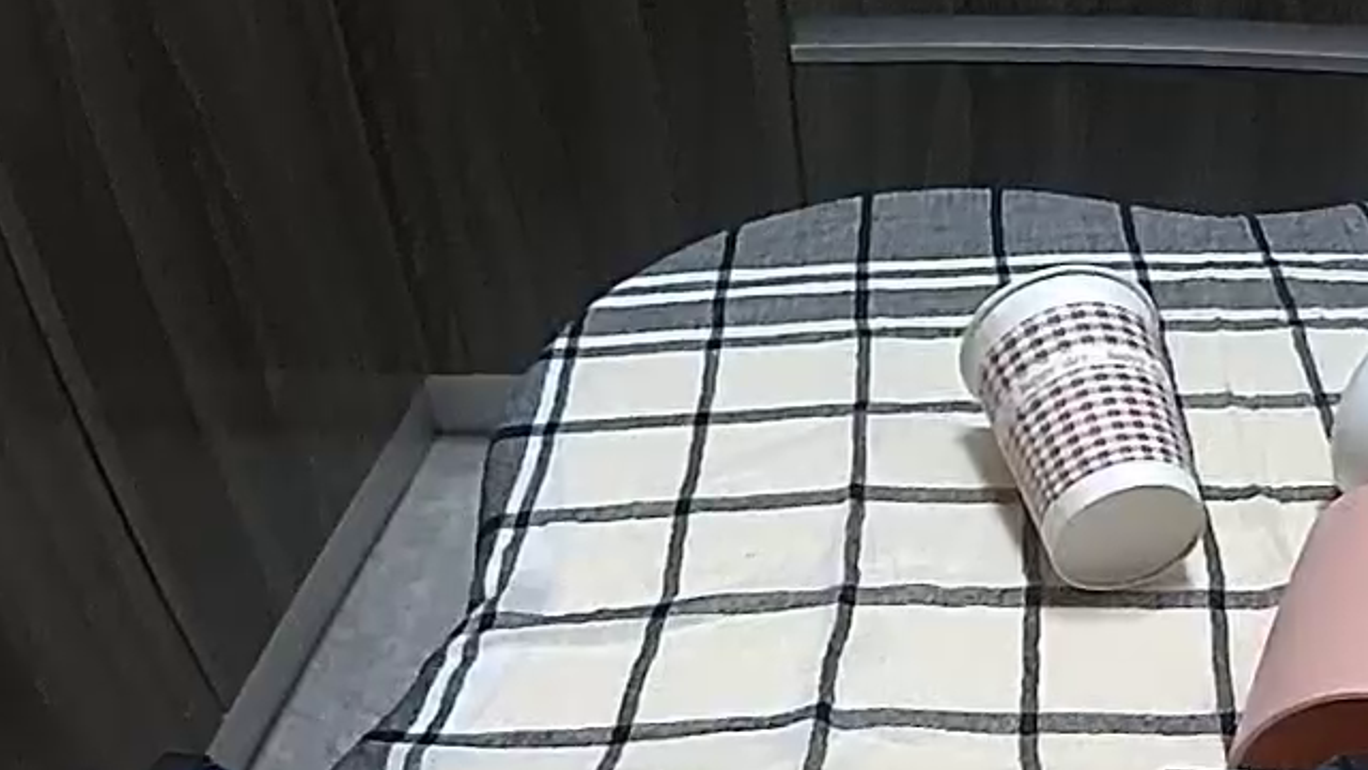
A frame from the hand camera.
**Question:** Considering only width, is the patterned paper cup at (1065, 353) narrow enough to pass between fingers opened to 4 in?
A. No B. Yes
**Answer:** B.

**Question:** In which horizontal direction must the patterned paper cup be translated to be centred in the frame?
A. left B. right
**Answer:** A.

